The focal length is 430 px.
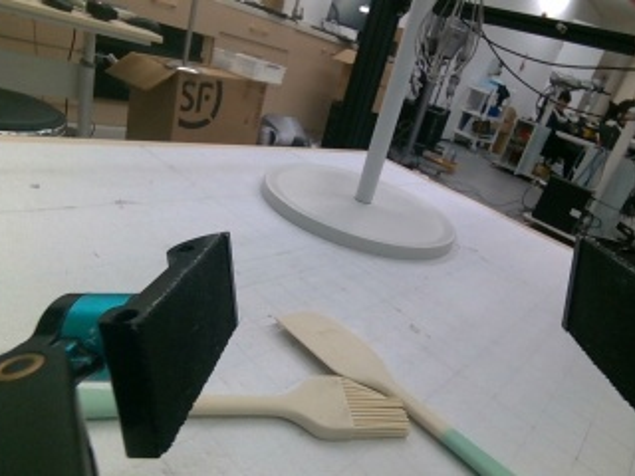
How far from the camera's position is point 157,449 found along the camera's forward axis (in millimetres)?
65

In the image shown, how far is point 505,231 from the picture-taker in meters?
0.55

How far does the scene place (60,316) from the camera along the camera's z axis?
0.236 ft

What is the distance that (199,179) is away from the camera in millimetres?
417

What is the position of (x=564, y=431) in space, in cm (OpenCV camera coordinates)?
(13.6, 10.7, 22.4)

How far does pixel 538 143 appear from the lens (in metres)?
4.14

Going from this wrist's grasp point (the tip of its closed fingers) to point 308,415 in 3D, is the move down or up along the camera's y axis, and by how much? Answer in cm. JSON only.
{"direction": "down", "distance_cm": 6.9}

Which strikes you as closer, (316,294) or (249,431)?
(249,431)

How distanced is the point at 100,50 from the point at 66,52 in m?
0.17

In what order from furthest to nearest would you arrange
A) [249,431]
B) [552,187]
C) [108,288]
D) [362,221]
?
[552,187] > [362,221] > [108,288] > [249,431]

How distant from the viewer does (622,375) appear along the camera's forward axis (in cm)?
7.7

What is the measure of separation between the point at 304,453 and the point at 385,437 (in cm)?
4.0

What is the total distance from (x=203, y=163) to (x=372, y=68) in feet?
3.75

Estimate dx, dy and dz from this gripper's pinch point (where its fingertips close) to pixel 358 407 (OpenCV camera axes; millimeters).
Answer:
(-2, 70, 84)

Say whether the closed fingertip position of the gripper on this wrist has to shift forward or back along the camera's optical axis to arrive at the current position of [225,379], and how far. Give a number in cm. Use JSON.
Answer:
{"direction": "forward", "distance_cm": 9.1}

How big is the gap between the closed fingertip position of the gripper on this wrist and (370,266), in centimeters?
23.4

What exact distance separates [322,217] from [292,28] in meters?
2.93

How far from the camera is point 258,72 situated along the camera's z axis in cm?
199.2

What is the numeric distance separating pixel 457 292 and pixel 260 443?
22.0cm

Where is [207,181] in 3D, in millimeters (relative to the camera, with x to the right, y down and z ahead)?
(-103, -54, 420)

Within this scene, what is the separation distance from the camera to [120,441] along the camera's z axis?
16.4 cm

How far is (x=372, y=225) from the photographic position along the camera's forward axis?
39.9 cm

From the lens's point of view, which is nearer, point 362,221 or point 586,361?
point 586,361

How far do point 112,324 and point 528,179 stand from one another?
4738mm

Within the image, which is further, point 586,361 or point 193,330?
point 586,361

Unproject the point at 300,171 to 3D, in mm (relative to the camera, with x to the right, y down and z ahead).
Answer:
(-18, -75, 489)

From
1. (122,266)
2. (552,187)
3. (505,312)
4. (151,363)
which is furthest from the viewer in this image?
(552,187)
